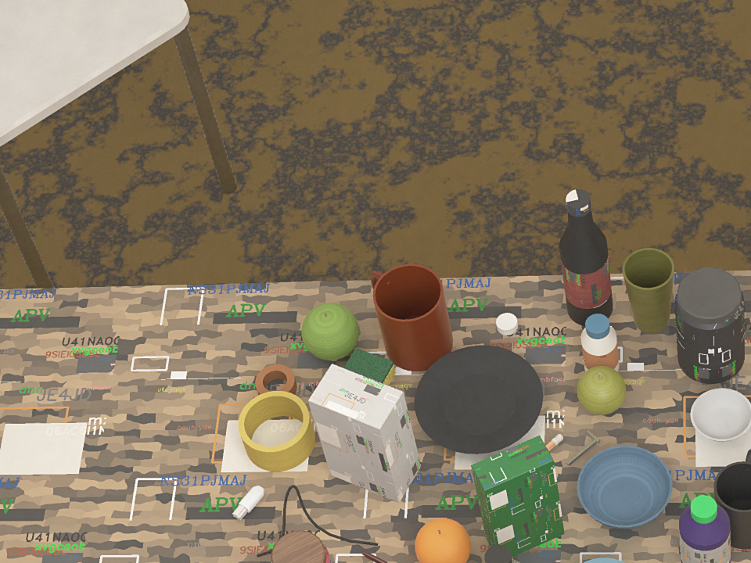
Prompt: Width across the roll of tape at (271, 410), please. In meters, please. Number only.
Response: 0.09

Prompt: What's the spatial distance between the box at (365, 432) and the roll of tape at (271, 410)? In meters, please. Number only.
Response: 0.23

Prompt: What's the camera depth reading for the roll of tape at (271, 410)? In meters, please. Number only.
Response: 2.83

